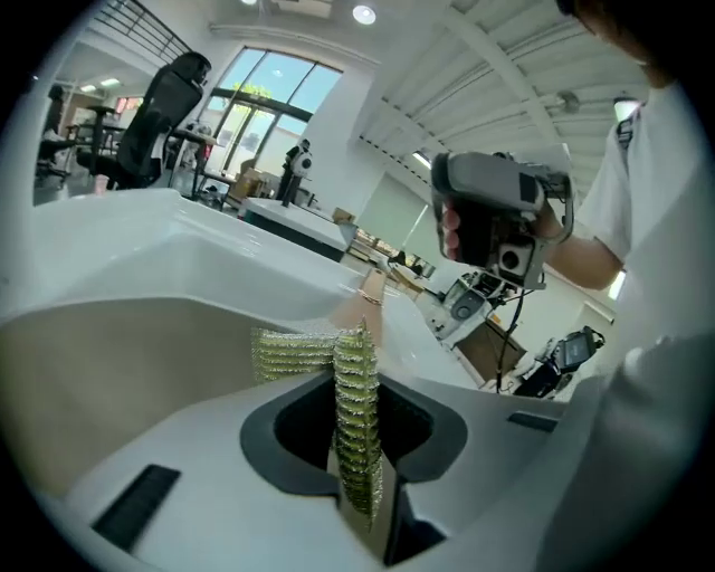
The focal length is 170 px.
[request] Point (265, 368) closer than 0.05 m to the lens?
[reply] no
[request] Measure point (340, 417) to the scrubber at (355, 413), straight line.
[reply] about 0.010 m
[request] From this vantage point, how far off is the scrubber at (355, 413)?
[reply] about 0.077 m
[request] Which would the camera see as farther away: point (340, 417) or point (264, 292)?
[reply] point (264, 292)
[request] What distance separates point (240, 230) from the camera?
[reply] about 0.201 m
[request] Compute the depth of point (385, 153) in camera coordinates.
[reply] about 3.665 m
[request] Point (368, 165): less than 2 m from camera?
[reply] no
